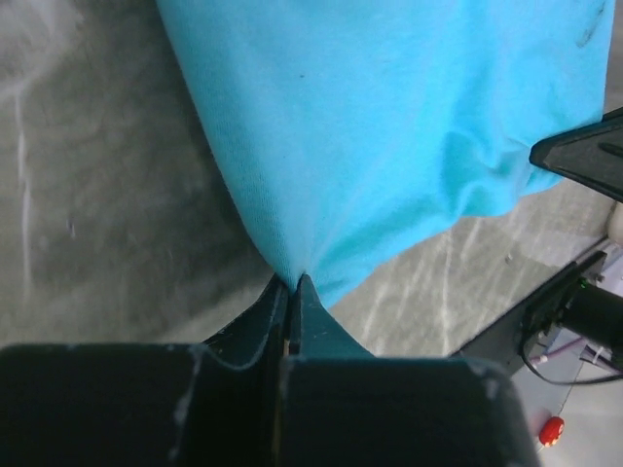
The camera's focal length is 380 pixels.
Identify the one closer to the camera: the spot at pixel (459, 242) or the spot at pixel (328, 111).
spot at pixel (328, 111)
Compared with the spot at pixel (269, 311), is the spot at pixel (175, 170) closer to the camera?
Nope.
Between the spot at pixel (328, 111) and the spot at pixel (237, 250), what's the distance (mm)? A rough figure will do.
65
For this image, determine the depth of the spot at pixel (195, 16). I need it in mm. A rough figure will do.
104
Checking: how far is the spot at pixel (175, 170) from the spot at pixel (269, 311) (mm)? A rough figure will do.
59
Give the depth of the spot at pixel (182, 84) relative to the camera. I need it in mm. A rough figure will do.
118
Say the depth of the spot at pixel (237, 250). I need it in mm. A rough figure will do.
153
